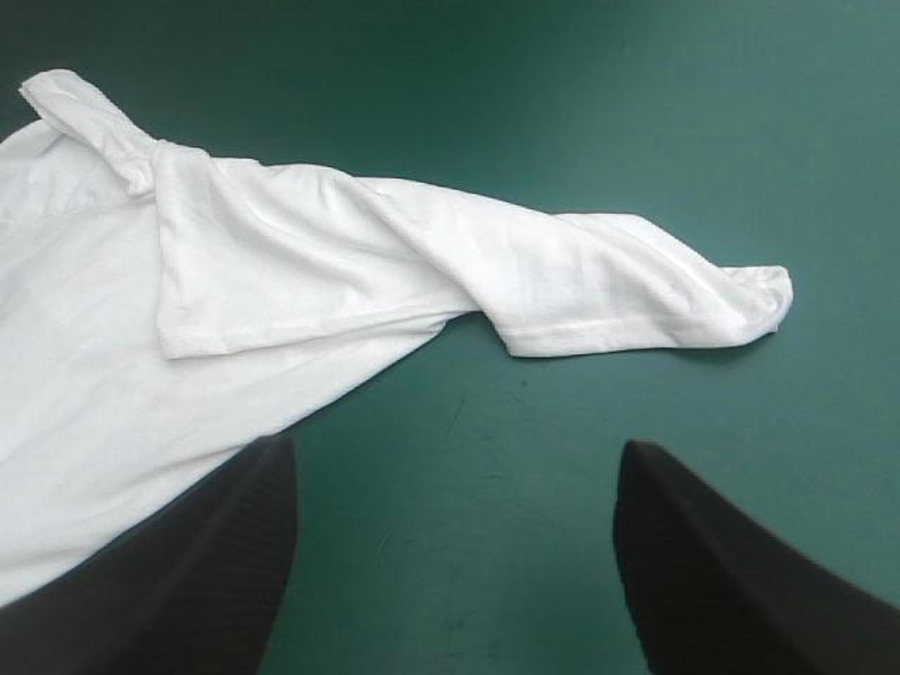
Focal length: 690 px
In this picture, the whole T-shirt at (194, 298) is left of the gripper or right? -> left
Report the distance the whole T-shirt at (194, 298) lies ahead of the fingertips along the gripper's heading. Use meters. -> 0.316
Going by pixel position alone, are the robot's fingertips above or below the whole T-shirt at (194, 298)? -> below
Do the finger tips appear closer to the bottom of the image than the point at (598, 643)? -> no
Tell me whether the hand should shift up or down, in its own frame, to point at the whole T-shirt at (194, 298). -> down
